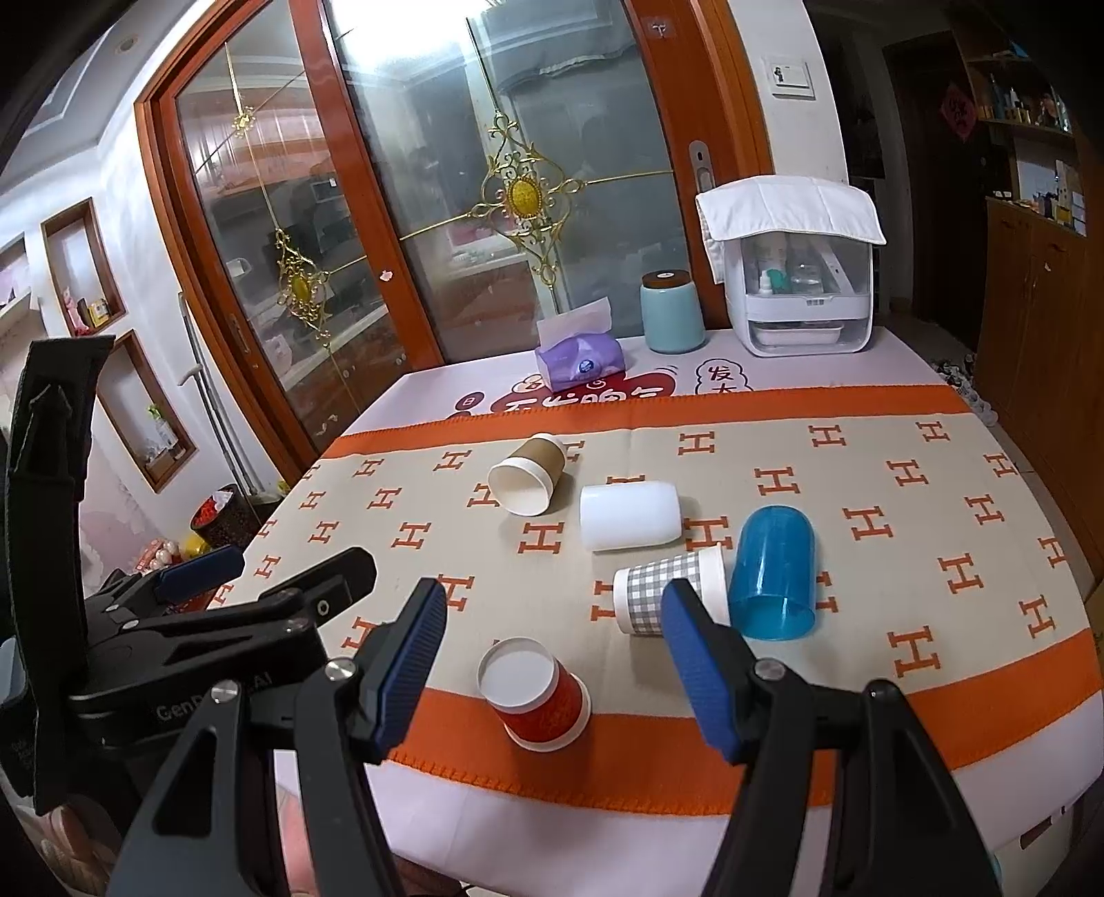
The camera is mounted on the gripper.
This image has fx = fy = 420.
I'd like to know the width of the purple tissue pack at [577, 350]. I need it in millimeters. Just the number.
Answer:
133
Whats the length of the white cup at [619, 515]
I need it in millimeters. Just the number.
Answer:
92
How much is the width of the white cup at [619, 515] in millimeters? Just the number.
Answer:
60
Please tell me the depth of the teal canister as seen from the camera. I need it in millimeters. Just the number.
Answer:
653
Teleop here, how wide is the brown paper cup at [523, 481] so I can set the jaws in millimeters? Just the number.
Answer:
66
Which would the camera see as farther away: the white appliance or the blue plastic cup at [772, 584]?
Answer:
white appliance
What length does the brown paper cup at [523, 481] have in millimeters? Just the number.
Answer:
97
